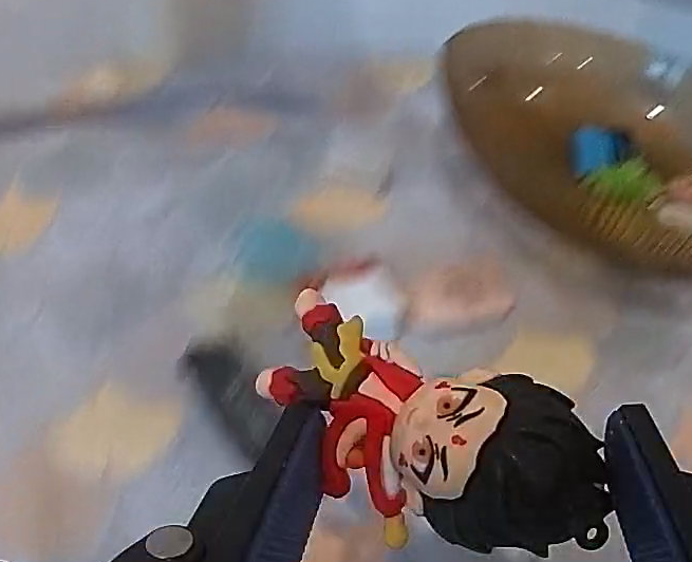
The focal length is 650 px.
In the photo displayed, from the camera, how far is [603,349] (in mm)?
302

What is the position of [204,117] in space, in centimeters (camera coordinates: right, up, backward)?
(-8.9, 9.8, -38.4)

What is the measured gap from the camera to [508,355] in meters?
0.295

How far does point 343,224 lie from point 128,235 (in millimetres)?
117

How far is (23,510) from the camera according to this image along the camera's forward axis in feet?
0.697

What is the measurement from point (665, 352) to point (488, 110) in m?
0.213

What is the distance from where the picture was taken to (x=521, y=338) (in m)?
0.305

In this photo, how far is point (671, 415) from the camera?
0.894 ft

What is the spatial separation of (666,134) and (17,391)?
0.467 meters

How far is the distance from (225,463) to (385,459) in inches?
5.59

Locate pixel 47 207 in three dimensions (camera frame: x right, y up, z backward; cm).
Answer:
(-16.2, 3.7, -32.2)

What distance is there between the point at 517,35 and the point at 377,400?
389mm

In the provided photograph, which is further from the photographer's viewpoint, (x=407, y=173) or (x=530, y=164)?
(x=407, y=173)

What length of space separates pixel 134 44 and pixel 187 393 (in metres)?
0.225

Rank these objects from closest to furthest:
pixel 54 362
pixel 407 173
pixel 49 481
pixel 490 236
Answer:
pixel 49 481, pixel 54 362, pixel 490 236, pixel 407 173

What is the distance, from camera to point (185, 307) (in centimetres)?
29.7

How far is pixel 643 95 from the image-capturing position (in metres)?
0.457

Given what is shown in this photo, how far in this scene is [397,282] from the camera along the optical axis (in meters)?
0.327

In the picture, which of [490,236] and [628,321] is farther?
[490,236]

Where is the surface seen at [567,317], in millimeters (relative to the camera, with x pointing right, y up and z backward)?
(112, -19, -317)

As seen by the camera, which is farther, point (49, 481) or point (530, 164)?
point (530, 164)

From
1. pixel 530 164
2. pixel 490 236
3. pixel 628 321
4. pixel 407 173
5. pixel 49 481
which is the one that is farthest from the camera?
pixel 407 173

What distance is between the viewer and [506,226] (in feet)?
1.205
